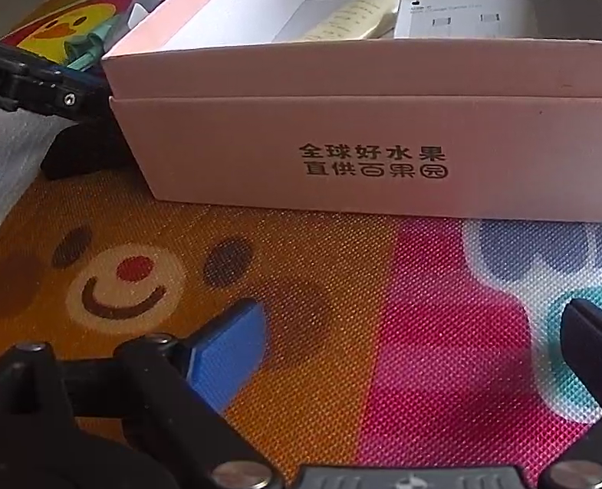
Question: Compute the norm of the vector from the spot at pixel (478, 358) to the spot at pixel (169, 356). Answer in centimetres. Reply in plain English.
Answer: 9.0 cm or so.

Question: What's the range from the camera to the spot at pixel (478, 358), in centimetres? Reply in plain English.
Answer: Roughly 15.3 cm.

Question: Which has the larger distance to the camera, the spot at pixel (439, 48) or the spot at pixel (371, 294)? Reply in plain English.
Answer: That's the spot at pixel (371, 294).

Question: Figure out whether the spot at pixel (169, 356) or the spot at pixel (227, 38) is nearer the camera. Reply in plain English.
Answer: Pretty sure it's the spot at pixel (169, 356).

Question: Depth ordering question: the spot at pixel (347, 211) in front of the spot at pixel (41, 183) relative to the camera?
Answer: yep

